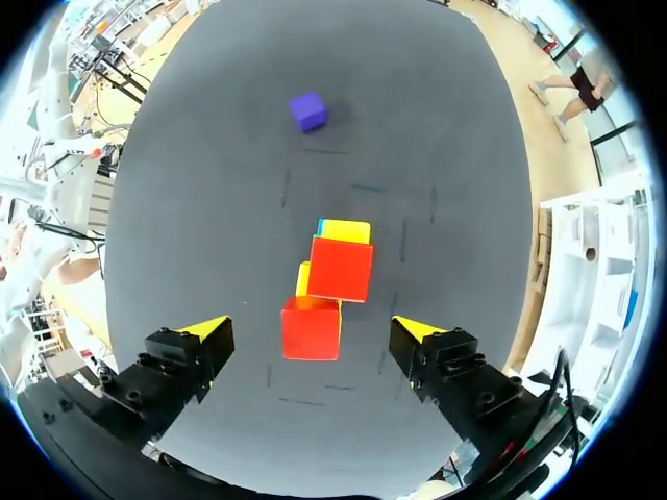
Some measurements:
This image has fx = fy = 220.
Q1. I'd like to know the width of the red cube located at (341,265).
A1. 2.9cm.

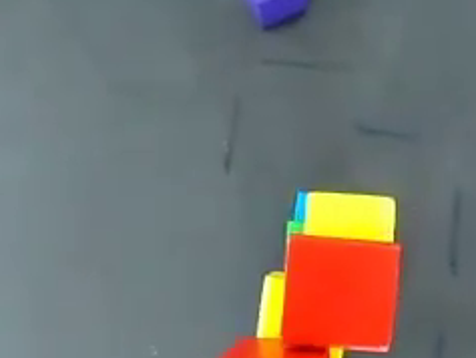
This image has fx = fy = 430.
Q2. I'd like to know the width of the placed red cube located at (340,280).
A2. 3.0cm.

